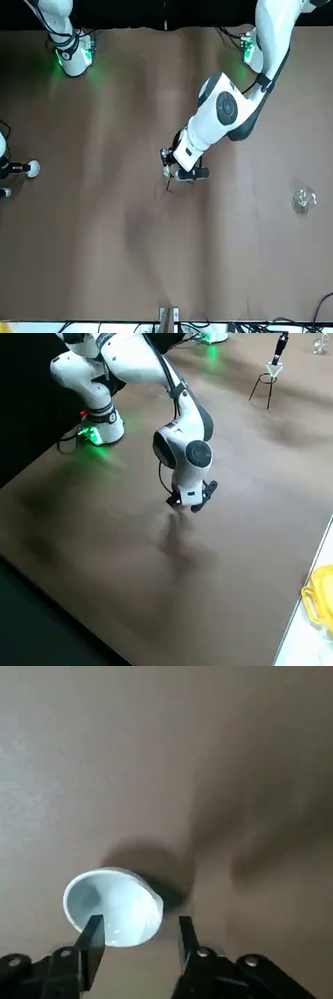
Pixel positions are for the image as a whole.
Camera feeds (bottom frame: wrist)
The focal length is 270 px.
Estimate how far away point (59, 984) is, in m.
0.081
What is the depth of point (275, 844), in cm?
15.8
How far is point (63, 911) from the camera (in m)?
0.209
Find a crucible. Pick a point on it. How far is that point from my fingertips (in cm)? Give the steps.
Where the fingertips would meet: pixel (142, 927), depth ≈ 15.6 cm
Crucible: pixel (131, 909), depth ≈ 18.3 cm
Ahead = object depth - fingertip depth = 18.3 - 15.6 = 2.7 cm
Right of the fingertips ≈ -0.9 cm
Down from the fingertips ≈ -0.3 cm
Total distance = √(ahead² + right² + down²) = √(2.7² + (-0.9)² + (-0.3)²) = 2.9 cm
